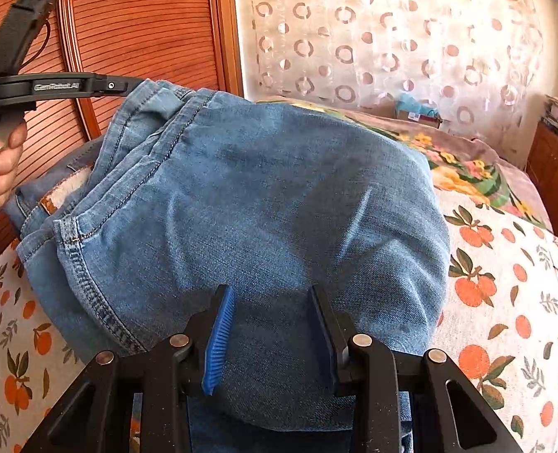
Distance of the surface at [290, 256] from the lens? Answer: 13.3cm
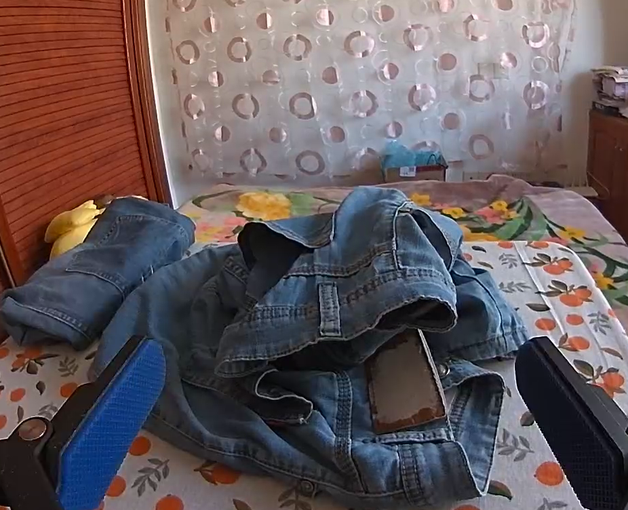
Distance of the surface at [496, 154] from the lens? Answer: 201.1cm
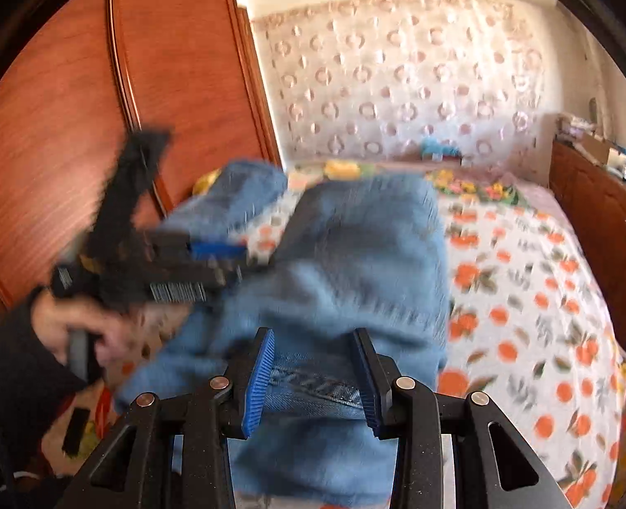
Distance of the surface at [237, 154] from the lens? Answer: 113.3cm
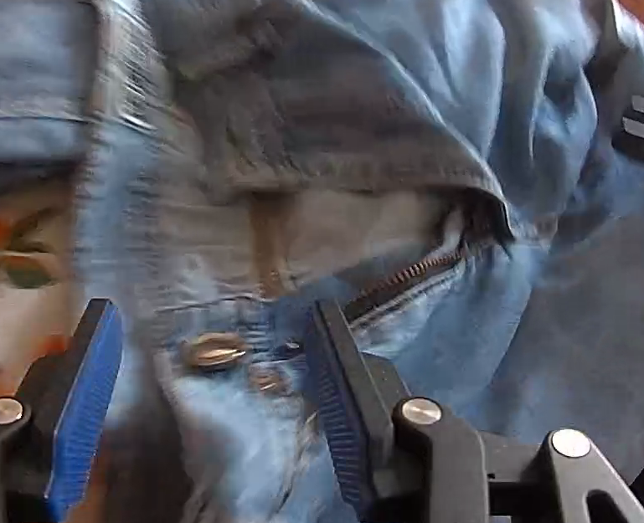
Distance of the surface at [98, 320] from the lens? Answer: 10.2cm
